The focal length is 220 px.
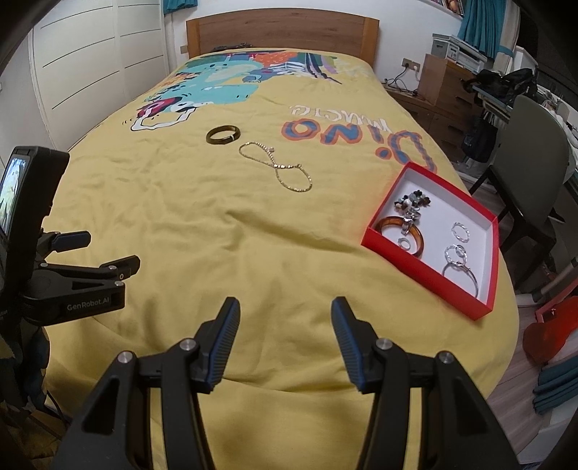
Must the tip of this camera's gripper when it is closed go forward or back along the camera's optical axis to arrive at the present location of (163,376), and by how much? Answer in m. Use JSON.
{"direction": "back", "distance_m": 0.073}

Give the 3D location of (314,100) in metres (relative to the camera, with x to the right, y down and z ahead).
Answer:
(0.095, -0.468, 0.613)

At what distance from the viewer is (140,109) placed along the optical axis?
0.651 metres

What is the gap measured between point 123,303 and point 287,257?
0.177 meters

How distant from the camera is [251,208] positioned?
29.6 cm

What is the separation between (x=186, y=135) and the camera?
17.16 inches

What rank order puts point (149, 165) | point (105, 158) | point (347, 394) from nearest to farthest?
point (347, 394)
point (149, 165)
point (105, 158)

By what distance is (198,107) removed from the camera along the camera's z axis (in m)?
0.556

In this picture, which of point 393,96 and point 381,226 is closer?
point 381,226

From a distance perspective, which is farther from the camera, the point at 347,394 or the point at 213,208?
the point at 213,208

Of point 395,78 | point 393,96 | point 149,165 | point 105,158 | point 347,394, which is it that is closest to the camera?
point 347,394

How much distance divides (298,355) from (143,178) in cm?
39.7

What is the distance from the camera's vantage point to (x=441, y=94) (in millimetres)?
1046

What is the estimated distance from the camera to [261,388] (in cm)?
17.6

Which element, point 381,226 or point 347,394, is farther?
point 381,226

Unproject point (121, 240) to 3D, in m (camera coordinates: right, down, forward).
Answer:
(-0.247, -0.005, 0.267)

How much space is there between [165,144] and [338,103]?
53.8cm

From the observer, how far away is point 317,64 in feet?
3.355

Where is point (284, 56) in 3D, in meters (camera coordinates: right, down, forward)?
(-0.008, -1.207, 1.054)

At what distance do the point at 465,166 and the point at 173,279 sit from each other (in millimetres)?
2134

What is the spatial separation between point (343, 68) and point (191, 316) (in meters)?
1.470

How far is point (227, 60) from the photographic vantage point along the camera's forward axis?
107.7 cm

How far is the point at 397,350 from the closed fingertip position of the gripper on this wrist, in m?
0.073

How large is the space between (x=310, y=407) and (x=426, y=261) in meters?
0.231

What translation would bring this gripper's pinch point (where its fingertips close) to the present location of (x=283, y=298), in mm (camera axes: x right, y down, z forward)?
(-3, 18, 84)

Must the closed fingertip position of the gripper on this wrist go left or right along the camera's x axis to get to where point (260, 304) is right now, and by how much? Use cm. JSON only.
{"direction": "left", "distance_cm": 2.6}

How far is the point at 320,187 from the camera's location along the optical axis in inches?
13.05
